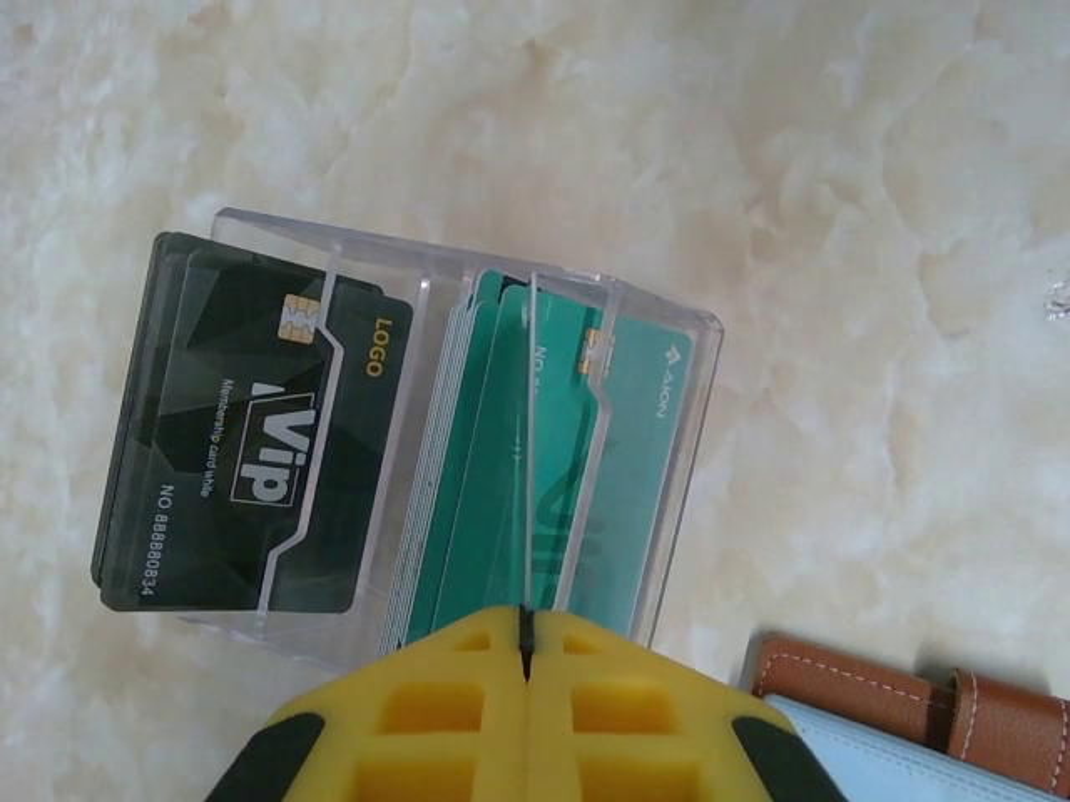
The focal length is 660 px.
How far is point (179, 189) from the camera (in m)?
0.255
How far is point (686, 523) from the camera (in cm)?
17.7
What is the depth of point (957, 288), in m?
0.155
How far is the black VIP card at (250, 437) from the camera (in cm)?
16.3
